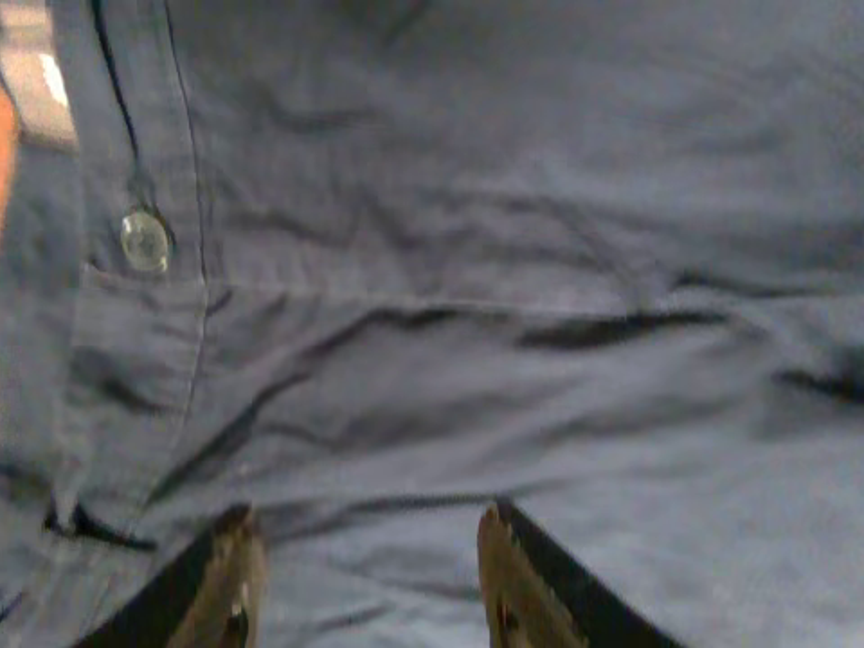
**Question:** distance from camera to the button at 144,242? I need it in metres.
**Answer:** Roughly 0.189 m.

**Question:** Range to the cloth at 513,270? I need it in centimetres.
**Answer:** Roughly 20.2 cm.

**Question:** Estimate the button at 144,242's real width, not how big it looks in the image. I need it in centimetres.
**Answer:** Roughly 1.5 cm.

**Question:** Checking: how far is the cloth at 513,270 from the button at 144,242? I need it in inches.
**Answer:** Roughly 4.9 in.

